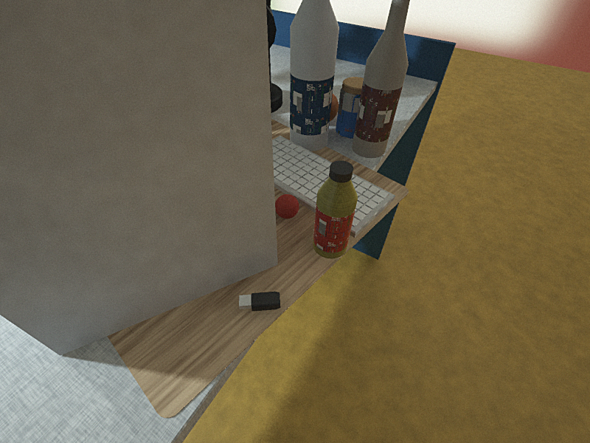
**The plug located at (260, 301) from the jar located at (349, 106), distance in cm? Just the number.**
47.0

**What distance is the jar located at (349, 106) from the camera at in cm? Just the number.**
67.1

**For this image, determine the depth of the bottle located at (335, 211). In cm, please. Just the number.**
41.1

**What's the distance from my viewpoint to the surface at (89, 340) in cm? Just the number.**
38.7

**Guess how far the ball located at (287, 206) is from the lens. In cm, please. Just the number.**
51.4

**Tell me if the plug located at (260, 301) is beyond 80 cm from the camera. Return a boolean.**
False

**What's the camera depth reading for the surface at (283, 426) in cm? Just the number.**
111.8

